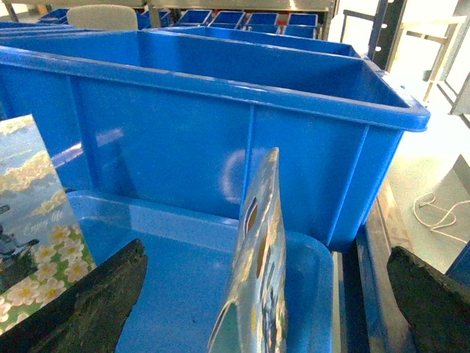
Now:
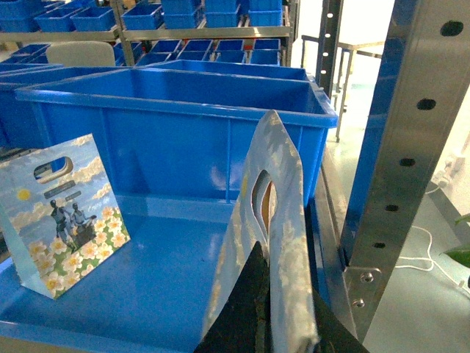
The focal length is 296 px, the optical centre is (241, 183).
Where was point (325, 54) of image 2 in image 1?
[384, 25]
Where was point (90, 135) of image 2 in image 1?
[29, 117]
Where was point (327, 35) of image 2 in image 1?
[390, 1]
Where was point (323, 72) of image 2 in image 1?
[378, 49]
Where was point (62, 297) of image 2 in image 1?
out of view
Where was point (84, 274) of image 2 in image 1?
[12, 330]
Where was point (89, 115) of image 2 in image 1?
[51, 84]
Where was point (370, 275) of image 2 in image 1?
out of view
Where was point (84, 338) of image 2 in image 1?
out of view
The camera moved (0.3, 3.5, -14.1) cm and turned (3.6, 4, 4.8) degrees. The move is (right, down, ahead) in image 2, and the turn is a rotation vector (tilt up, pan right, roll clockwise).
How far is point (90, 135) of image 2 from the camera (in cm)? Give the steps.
In image 1: (29, 117)
Lens distortion: small
With the camera's turn undone = (29, 117) rotated by (-3.6, -4, -4.8) degrees = (-6, 153)
Parallax in x = -6 - 90 = -96 px
Pixels from centre = -6 - 241 = -247 px
Depth = (focal length · move right - pixels from centre · move ahead) / parallax = (296 · 0.3 - (-247) · (-14.1)) / (-96) = (88.8 - 3482.7) / (-96) = -3393.9 / (-96) = 35.4 cm
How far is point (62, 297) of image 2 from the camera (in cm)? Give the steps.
In image 1: out of view, so can't triangulate
Depth ≈ 32.5 cm
